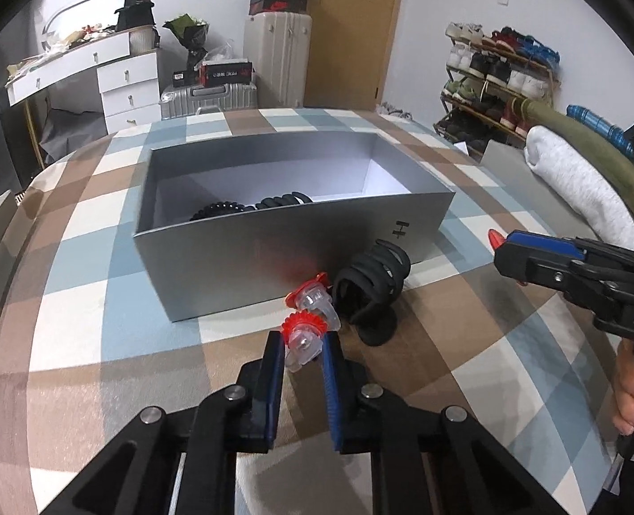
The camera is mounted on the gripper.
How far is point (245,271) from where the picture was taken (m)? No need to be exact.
Relative to the camera, point (245,271) sits at a depth of 0.13 m.

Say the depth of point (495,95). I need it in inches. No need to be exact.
Point (495,95) lies at roughly 43 in from the camera.

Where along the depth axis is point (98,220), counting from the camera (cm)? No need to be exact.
Point (98,220) has a depth from the camera of 19 cm.

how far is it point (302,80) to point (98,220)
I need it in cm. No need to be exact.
Measured in 3D, the distance from point (302,80) to point (98,220) is 153 cm.

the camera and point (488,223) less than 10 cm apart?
No.

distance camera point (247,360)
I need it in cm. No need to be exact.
The camera sees point (247,360) at a depth of 13 cm.

